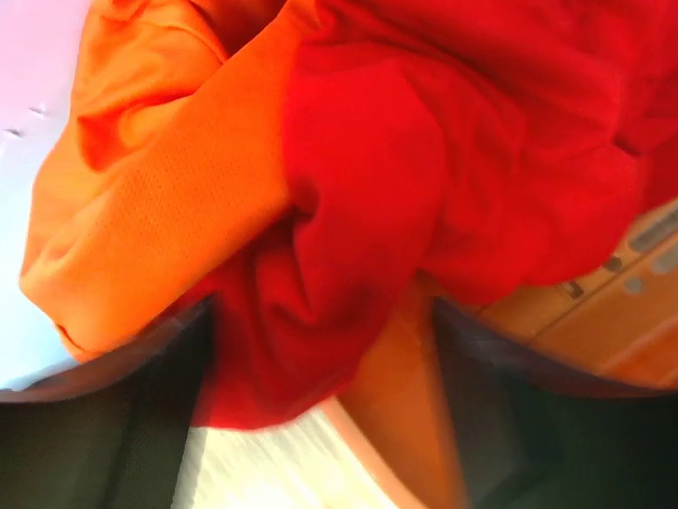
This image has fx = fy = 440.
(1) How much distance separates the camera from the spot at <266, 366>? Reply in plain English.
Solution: 13.5 centimetres, roughly.
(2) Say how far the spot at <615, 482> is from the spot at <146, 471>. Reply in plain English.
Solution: Roughly 8.9 centimetres.
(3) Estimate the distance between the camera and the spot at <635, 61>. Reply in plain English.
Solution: I'd say 19.4 centimetres.
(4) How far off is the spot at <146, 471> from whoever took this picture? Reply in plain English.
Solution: 9.5 centimetres.
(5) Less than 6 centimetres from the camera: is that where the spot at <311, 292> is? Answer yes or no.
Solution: no
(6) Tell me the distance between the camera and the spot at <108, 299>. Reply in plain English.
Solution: 13.7 centimetres from the camera.
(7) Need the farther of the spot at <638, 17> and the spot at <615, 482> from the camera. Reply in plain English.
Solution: That would be the spot at <638, 17>.
